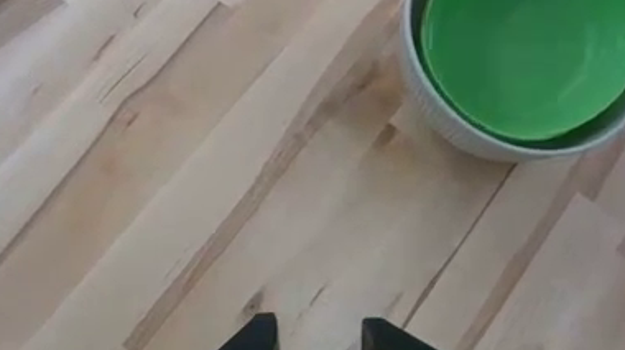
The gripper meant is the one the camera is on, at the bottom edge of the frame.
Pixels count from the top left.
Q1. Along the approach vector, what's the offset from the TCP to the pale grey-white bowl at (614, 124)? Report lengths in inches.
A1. 8.2in

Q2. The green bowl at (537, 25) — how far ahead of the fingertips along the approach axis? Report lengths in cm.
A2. 27.0cm

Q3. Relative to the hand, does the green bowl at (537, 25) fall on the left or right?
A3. Right

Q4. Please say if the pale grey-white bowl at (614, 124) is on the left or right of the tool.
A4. Right

